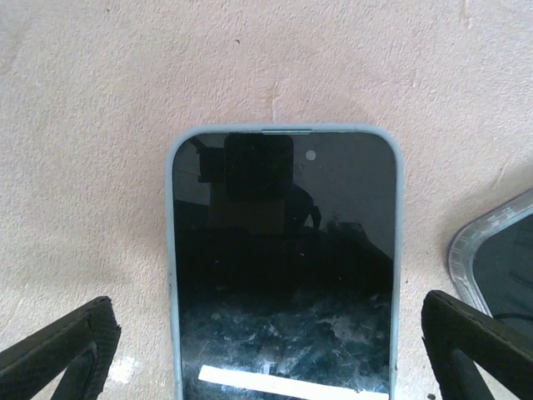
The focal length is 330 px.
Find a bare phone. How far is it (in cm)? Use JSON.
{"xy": [284, 214], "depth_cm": 10.3}
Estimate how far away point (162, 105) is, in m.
0.106
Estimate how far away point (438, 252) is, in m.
0.118
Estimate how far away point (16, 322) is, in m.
0.110
